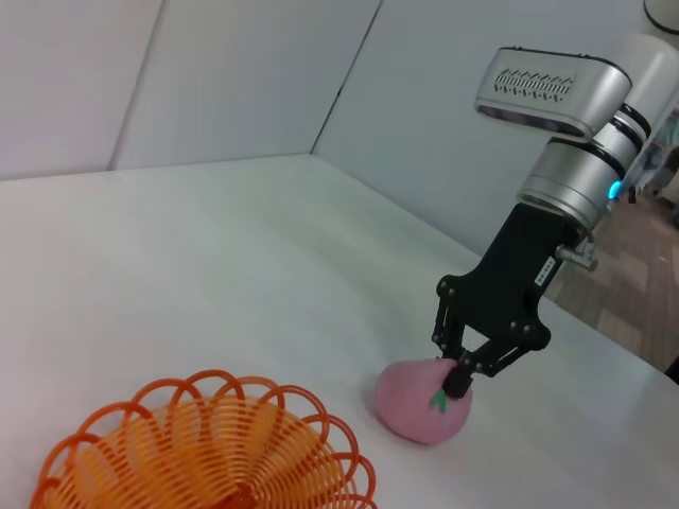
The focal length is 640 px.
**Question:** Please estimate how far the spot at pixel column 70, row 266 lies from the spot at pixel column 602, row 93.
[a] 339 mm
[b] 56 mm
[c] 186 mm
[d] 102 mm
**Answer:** a

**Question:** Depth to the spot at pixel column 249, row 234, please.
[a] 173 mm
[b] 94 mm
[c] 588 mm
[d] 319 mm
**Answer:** c

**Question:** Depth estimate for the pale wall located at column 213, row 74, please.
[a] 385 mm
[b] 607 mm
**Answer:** b

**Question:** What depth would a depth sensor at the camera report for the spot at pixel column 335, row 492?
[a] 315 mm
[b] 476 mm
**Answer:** a

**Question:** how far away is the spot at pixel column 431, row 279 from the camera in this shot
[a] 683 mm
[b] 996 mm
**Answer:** a

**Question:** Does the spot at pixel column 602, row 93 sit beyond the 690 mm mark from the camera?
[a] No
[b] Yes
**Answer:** a

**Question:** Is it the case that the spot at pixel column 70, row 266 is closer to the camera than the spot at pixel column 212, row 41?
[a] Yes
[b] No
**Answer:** a

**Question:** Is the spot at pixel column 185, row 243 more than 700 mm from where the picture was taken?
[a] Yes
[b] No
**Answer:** b

